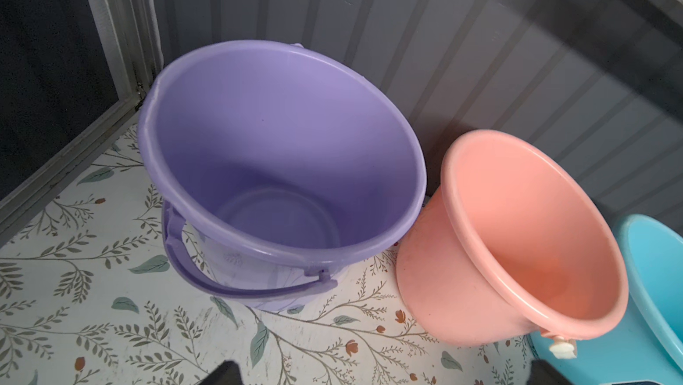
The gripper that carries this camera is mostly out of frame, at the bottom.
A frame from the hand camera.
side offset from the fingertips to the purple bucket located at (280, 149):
118 millimeters left.
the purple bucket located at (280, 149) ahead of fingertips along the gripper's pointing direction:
273 millimeters.
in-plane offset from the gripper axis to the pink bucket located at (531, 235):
198 millimeters right / 119 millimeters down.
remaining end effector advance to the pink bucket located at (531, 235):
271 millimeters.
